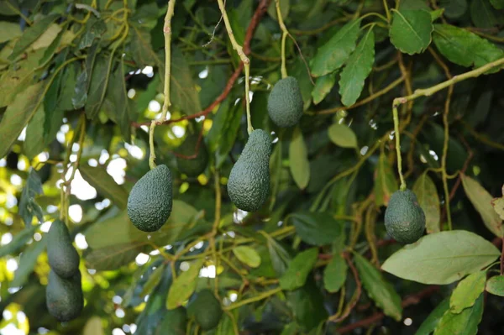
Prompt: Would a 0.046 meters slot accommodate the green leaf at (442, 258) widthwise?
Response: No.

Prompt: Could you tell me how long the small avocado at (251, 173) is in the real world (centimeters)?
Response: About 9.6 centimeters.

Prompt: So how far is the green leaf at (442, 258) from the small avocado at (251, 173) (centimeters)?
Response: About 41.1 centimeters.

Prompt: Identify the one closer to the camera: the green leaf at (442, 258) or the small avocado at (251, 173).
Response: The small avocado.

